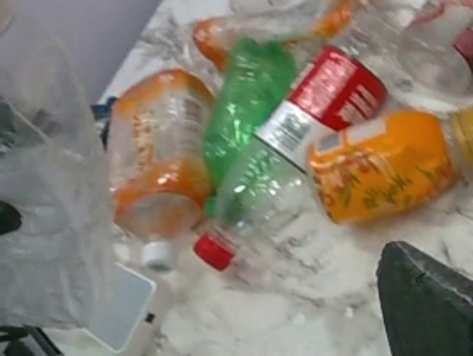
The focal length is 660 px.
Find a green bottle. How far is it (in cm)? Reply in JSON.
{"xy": [261, 68], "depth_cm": 56.6}
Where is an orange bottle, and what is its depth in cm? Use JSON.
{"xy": [160, 183], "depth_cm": 56.2}
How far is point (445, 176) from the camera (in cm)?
43.0
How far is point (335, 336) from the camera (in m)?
0.457
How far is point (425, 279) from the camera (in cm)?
11.6
